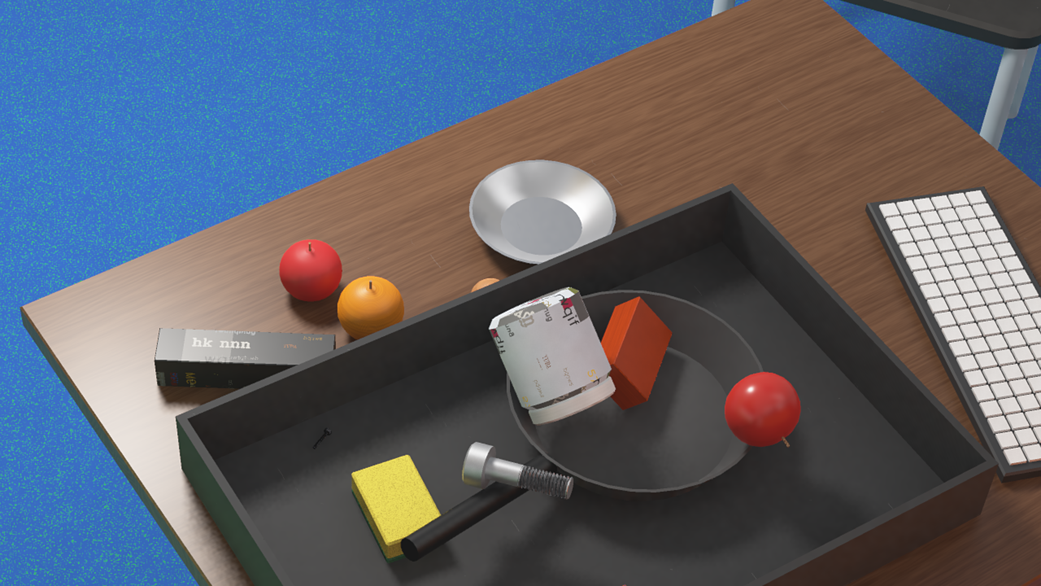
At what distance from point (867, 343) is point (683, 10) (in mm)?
1449

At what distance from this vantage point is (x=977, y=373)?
1.941 meters

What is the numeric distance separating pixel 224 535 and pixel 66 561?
30.35 inches

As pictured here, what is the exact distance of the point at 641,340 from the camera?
1.901 metres

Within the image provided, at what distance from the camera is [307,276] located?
1945 millimetres

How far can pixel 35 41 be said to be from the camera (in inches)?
123.26

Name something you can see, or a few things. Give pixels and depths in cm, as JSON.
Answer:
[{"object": "plate", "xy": [540, 210], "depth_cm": 207.8}, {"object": "sponge", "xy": [393, 503], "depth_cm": 178.6}]

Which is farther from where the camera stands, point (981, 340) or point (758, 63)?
point (758, 63)

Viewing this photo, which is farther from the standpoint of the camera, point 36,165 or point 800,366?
point 36,165

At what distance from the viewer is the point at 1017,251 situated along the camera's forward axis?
2059mm

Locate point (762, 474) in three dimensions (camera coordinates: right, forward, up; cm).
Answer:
(22.0, 186.4, -16.5)

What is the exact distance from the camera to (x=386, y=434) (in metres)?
1.875

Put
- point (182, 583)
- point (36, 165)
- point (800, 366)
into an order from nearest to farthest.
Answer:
point (800, 366)
point (182, 583)
point (36, 165)

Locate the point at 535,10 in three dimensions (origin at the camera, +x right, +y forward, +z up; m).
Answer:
(0.024, 3.239, 0.447)

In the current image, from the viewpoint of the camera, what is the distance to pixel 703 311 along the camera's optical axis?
1.937 meters

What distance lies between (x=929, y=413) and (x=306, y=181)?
1325 mm

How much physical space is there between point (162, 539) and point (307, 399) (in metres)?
0.734

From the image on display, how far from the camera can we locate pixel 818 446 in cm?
189.0
